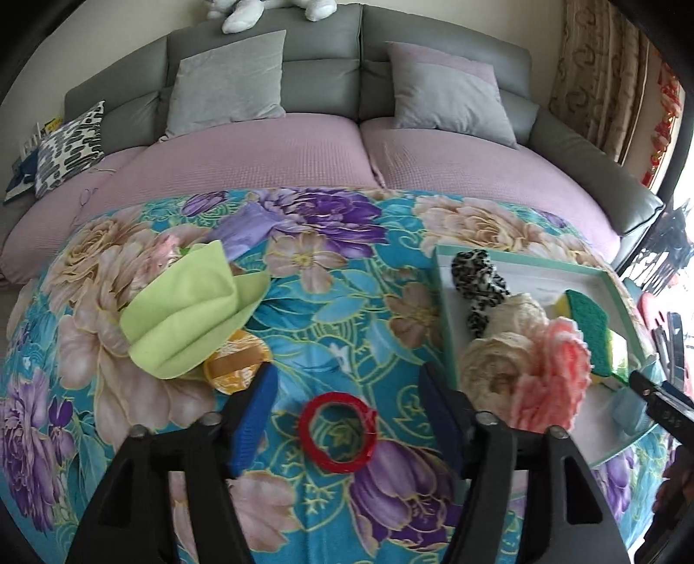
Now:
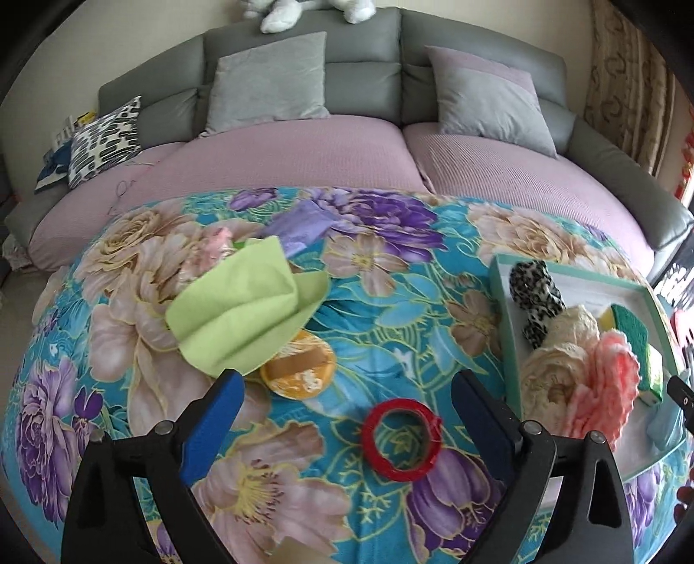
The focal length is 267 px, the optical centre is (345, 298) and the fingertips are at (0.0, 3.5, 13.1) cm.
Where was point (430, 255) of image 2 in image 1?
[370, 250]
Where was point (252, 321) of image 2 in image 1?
[193, 323]
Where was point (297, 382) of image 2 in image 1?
[236, 379]
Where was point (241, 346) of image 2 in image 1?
[183, 348]
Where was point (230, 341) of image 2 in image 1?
[172, 343]
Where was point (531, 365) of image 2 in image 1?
[471, 356]
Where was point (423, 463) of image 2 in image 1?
[360, 455]
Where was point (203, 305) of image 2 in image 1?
[151, 310]
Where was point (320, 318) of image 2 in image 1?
[260, 317]
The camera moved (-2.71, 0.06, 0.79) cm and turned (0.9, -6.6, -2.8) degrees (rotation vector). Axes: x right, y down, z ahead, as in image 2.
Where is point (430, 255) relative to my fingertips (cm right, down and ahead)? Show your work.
Match in image 1: (370, 250)
Lens distortion: too large to triangulate
Estimated depth ≈ 26.7 cm
Right of the camera ≈ 8.8 cm
Down from the camera ≈ -4.6 cm
From the fingertips = (right, down, depth) − fingertips = (8.8, -4.6, 26.7) − (0.0, 3.5, 13.1) = (8.8, -8.1, 13.6) cm
Between the fingers? no
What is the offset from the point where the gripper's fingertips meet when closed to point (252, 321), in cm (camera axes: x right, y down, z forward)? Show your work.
Match in image 1: (193, 323)
Lens distortion: too large to triangulate
Estimated depth ≈ 17.5 cm
Right of the camera ≈ -6.4 cm
Down from the camera ≈ 1.5 cm
From the fingertips = (right, down, depth) − fingertips = (-6.4, 1.5, 17.5) − (0.0, 3.5, 13.1) = (-6.4, -2.0, 4.4) cm
Between the fingers? no
